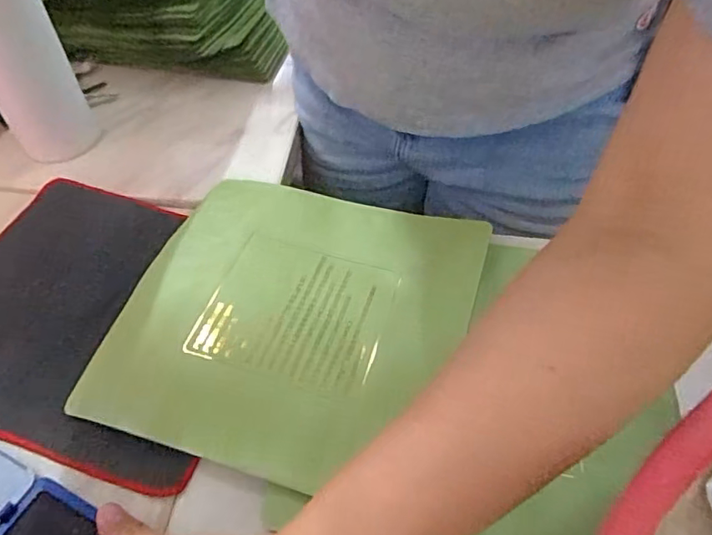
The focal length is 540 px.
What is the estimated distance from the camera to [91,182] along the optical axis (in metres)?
0.479

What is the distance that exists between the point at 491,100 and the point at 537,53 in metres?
0.045

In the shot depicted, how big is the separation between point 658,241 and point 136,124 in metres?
0.489

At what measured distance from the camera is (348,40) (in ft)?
1.272

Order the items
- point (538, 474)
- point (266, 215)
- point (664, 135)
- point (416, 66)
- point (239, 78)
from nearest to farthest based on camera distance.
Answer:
point (664, 135), point (538, 474), point (416, 66), point (266, 215), point (239, 78)

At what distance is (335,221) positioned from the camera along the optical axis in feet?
1.427

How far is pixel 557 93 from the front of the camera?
1.280ft

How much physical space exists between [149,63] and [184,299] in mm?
285

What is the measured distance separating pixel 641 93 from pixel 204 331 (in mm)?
282

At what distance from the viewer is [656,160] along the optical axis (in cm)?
18.1

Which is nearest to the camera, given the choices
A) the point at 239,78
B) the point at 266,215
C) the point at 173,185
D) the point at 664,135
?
the point at 664,135

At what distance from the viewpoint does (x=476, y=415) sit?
21.4 centimetres

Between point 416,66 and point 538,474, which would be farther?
point 416,66

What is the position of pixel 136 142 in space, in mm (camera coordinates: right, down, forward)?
(-208, -118, 511)

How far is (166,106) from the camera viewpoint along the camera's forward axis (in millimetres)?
549

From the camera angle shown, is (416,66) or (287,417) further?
(416,66)

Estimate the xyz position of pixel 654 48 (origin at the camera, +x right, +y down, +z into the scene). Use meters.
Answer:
(0.105, -0.077, 0.189)

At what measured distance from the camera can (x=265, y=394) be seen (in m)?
0.336

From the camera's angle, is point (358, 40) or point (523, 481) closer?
point (523, 481)

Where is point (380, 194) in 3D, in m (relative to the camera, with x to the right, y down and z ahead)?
(0.025, -0.074, 0.547)

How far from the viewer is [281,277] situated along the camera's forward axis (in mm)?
395

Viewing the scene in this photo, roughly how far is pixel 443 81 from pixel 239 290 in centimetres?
20.5

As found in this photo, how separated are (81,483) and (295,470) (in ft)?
0.420
